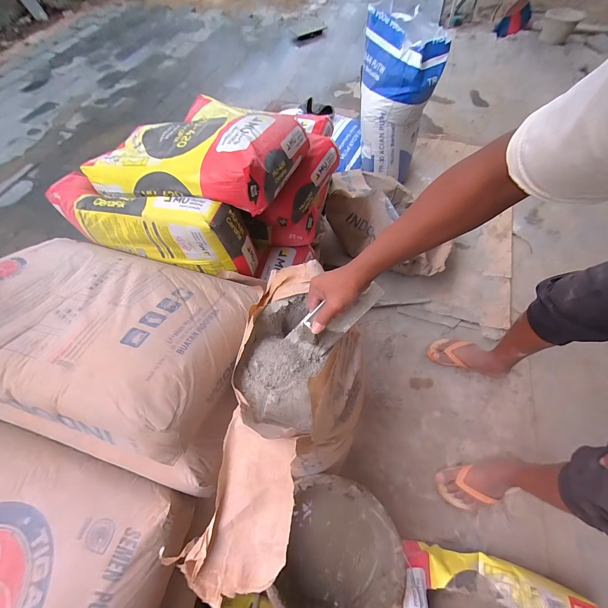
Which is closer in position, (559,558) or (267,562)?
(267,562)

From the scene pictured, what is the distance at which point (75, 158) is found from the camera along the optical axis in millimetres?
1631

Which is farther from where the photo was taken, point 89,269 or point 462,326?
point 462,326

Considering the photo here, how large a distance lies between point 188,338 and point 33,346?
0.780 ft

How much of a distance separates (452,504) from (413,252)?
754mm

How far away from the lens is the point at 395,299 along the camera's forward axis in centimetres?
105.6

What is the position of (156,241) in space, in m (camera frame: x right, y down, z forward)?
(-0.311, -0.132, 0.601)

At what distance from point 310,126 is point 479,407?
1034mm

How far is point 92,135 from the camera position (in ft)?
5.674

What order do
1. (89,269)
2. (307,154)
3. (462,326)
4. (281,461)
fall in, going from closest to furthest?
(281,461), (89,269), (307,154), (462,326)

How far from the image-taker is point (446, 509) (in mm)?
765

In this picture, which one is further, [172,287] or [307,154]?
[307,154]

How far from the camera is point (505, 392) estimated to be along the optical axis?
35.88 inches

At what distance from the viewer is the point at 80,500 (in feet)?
1.522

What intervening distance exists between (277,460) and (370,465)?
61.8 cm

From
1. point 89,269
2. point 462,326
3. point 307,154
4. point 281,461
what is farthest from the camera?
point 462,326

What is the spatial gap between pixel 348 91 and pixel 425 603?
238.2 cm

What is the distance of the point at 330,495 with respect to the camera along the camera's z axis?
710 mm

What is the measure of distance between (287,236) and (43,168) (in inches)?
66.85

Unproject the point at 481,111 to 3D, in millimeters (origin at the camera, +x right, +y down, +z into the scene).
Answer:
(1045, -1133, 1677)

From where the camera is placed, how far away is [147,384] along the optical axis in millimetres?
417

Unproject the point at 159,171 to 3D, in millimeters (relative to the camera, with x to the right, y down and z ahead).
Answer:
(-286, -262, 563)

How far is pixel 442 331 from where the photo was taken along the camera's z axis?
3.301 feet
